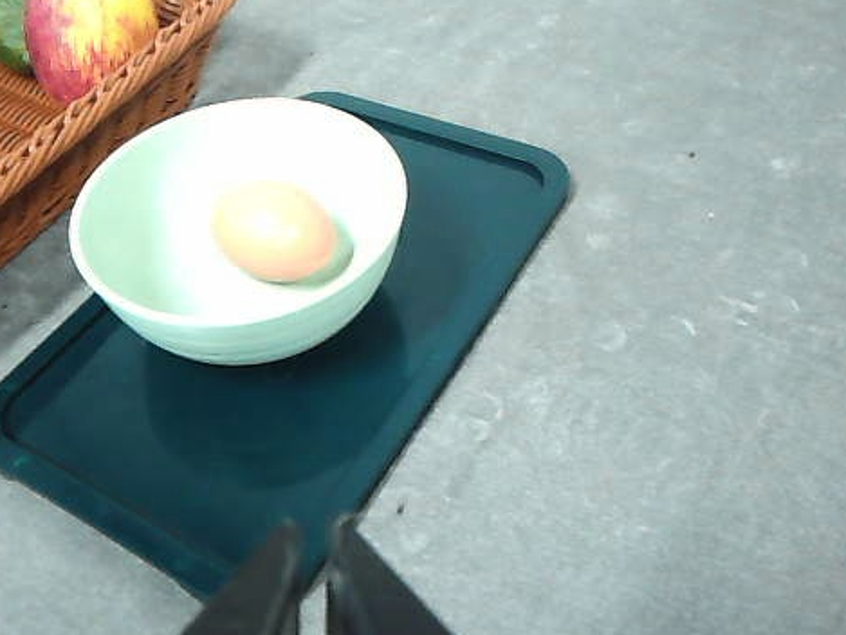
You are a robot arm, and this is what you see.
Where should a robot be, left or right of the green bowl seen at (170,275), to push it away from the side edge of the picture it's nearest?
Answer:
left
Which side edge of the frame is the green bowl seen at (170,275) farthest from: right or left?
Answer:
right
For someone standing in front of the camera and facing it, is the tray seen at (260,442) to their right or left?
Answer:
right
